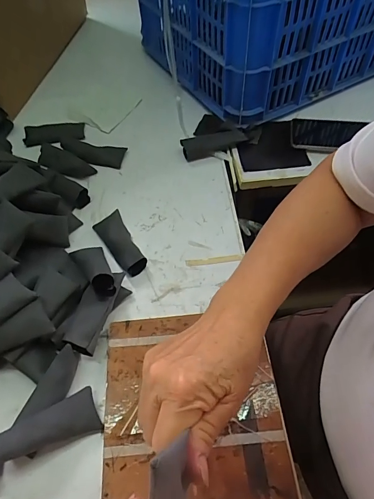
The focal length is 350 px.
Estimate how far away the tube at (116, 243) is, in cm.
47.1
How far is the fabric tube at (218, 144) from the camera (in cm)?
57.7
